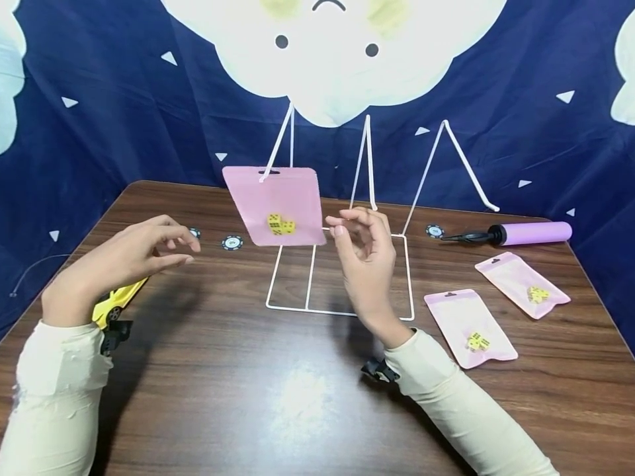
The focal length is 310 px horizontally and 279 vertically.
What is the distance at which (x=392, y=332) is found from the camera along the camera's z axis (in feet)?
1.158

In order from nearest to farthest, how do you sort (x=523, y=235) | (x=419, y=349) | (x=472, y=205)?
(x=419, y=349)
(x=523, y=235)
(x=472, y=205)

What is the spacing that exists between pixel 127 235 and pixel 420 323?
456mm

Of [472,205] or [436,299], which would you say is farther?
[472,205]

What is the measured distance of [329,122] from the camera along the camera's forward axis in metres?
0.555

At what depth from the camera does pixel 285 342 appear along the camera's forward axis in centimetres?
49.9

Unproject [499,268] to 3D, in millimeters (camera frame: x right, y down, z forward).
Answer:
(366, 68, 608)

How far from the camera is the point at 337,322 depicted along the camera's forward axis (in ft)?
1.727

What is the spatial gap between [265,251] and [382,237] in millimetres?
317

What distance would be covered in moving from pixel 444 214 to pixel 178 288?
58.3cm

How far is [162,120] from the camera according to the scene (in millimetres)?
617

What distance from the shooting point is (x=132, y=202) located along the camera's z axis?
27.20 inches

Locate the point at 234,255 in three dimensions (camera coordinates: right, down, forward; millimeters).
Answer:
(-161, 39, 614)

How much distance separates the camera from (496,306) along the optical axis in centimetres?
55.3

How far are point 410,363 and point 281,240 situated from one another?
0.230 metres

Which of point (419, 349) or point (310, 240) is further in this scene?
point (310, 240)

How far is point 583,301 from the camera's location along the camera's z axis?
56.9 cm

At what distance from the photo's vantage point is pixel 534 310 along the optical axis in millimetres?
540

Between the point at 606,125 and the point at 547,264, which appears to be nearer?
the point at 606,125

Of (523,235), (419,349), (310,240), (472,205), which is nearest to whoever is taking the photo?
(419,349)

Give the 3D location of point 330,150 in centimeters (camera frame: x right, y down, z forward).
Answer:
(2.7, -19.3, 62.0)

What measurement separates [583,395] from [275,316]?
0.500 m

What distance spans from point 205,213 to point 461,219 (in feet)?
1.887
